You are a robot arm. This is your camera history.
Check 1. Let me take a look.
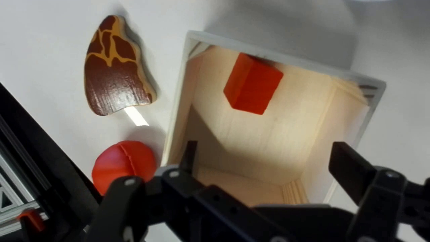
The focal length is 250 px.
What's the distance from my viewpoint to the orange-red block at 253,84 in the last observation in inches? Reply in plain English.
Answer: The orange-red block at 253,84 in the last observation sits 7.6 inches from the camera.
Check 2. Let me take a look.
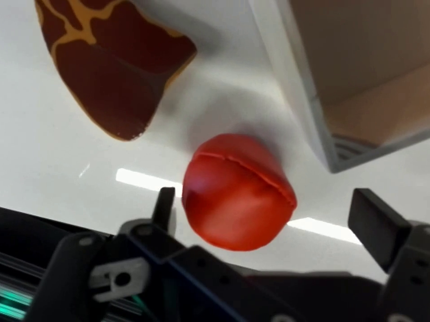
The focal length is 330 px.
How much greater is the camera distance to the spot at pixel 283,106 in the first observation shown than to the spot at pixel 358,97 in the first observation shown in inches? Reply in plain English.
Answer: Subtracting the depth of the spot at pixel 358,97 in the first observation shown from that of the spot at pixel 283,106 in the first observation shown gives 2.2 inches.
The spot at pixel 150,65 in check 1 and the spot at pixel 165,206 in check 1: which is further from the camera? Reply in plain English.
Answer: In terms of distance to the camera, between the spot at pixel 150,65 in check 1 and the spot at pixel 165,206 in check 1 the larger belongs to the spot at pixel 150,65 in check 1.
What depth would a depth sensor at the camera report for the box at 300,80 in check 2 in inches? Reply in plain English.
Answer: Measured from the camera, the box at 300,80 in check 2 is 4.5 inches away.
